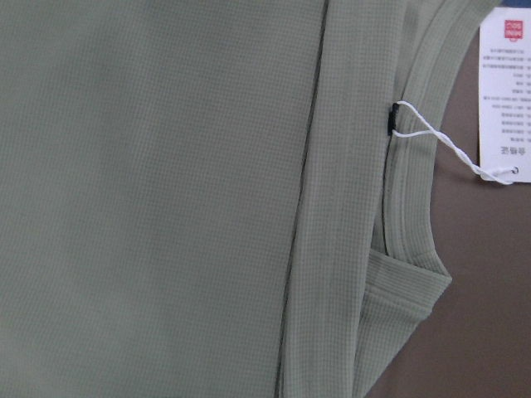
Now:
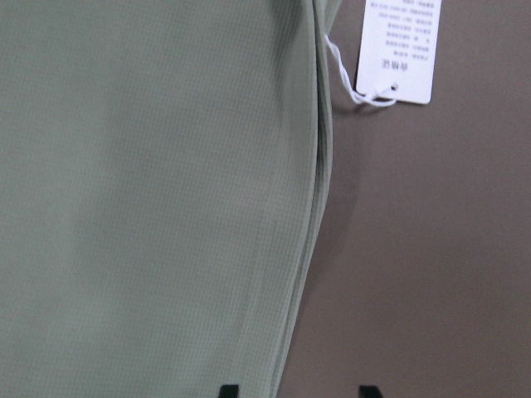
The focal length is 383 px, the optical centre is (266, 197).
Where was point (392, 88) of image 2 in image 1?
[513, 171]
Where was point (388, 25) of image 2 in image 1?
[502, 114]
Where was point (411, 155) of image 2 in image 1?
out of view
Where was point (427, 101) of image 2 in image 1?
out of view
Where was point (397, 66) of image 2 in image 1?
[516, 151]
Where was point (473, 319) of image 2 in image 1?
out of view
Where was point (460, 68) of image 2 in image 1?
out of view
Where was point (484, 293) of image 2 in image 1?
out of view
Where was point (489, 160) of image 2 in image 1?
out of view
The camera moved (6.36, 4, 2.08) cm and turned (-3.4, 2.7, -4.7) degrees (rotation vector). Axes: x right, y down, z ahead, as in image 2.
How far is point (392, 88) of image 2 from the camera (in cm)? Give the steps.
Same point in image 1: (513, 171)
Lens distortion: small
Without the rotation = (513, 171) rotated by (3.4, -2.7, 4.7) degrees = (491, 168)
Parallax in x = 491 − 392 = 99 px
Pixels from centre = 491 − 266 = 225 px
Depth = (focal length × move right − pixels from centre × move ahead) / parallax = (383 × 6.36 − 225 × 2.08) / 99 = (2435.88 − 468) / 99 = 1967.88 / 99 = 19.9 cm
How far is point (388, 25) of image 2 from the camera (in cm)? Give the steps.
Same point in image 1: (502, 114)
Lens distortion: small
Without the rotation = (502, 114) rotated by (3.4, -2.7, 4.7) degrees = (487, 111)
Parallax in x = 487 − 388 = 99 px
Pixels from centre = 487 − 266 = 221 px
Depth = (focal length × move right − pixels from centre × move ahead) / parallax = (383 × 6.36 − 221 × 2.08) / 99 = (2435.88 − 459.68) / 99 = 1976.2 / 99 = 20.0 cm
